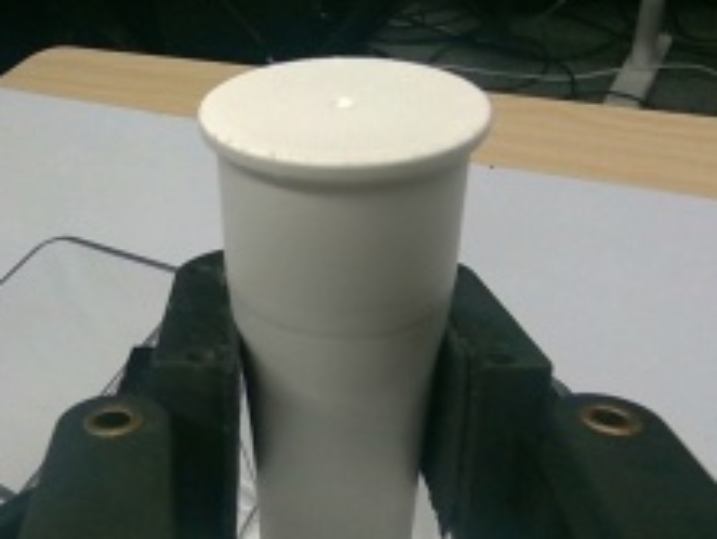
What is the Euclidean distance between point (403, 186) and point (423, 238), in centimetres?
roughly 0.7 cm
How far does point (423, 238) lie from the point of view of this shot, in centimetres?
roughly 7.3 cm
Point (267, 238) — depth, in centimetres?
roughly 7.2 cm
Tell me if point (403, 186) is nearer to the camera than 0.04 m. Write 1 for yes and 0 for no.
0
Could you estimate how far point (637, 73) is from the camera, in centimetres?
roughly 153.8 cm
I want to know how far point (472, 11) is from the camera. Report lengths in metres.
roughly 1.727 m
